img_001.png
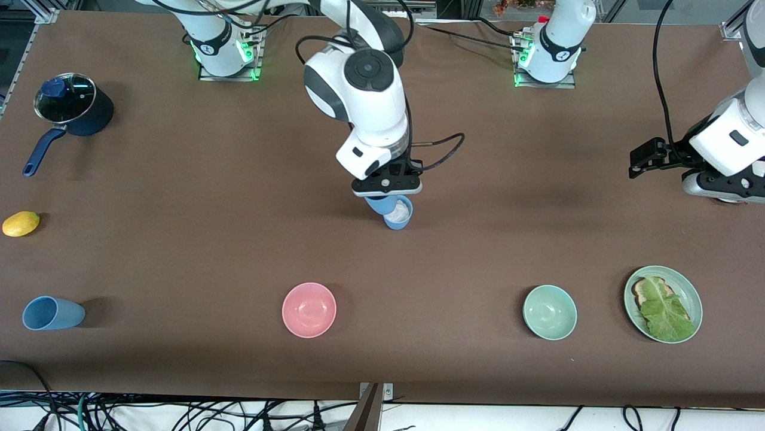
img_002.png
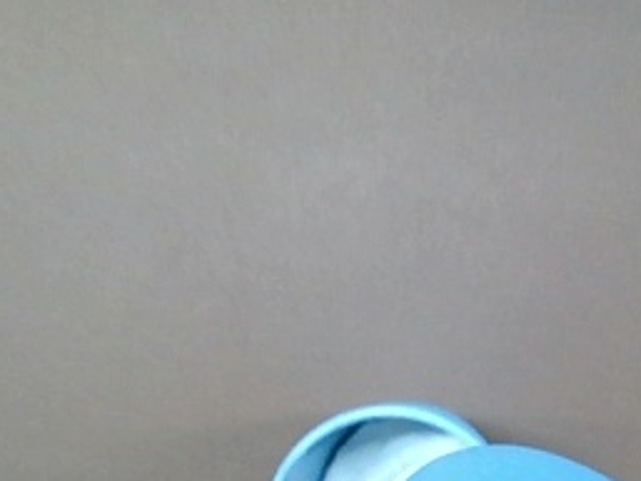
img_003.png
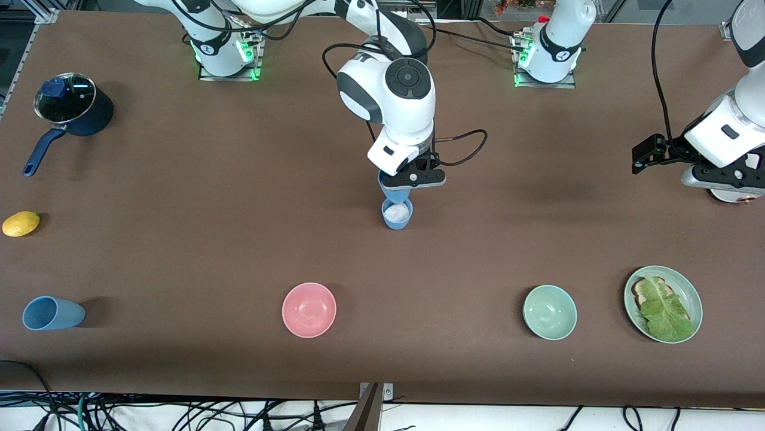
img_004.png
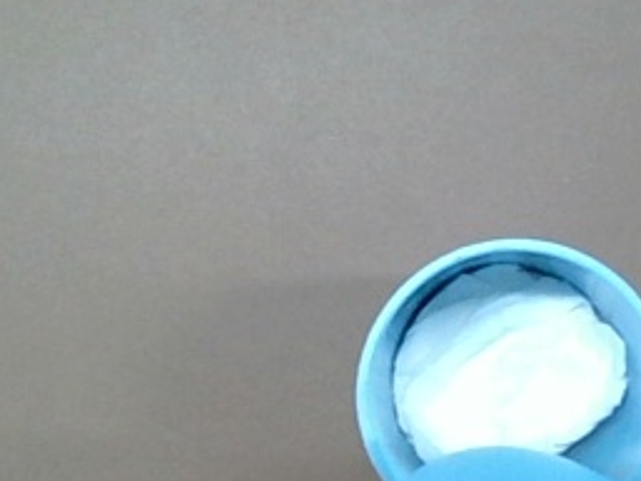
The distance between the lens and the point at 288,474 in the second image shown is 30.4 centimetres.
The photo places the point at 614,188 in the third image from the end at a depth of 38.4 centimetres.
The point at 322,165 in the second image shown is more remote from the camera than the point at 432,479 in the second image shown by 20.4 centimetres.
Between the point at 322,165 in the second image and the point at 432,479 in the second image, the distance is 22.1 centimetres.
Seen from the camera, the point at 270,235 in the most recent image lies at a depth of 35.4 centimetres.
